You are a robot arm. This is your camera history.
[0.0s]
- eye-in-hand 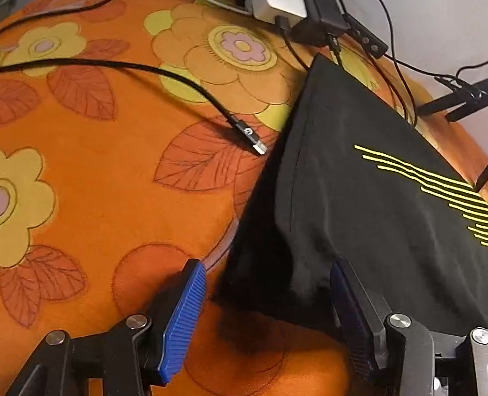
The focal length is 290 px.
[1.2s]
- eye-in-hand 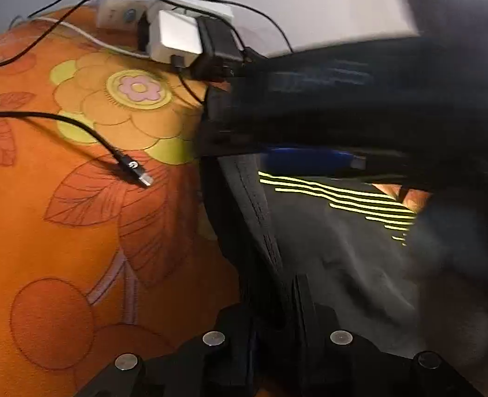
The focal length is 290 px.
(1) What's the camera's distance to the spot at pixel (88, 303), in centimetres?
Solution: 11.1 cm.
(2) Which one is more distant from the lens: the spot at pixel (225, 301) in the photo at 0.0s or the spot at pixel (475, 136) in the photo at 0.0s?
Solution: The spot at pixel (475, 136) in the photo at 0.0s.
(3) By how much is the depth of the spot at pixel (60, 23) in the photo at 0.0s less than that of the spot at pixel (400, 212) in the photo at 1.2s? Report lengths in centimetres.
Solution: 11.6 cm.
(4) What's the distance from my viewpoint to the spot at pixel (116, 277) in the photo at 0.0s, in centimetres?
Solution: 11.7 cm.
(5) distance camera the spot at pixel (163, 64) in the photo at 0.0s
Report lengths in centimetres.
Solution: 18.2 cm.
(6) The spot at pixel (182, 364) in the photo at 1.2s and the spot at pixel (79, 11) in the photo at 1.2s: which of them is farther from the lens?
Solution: The spot at pixel (79, 11) in the photo at 1.2s.
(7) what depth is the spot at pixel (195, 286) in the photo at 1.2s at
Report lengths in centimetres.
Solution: 14.1 cm.
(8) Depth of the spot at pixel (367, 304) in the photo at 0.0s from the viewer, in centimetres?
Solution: 8.5 cm.
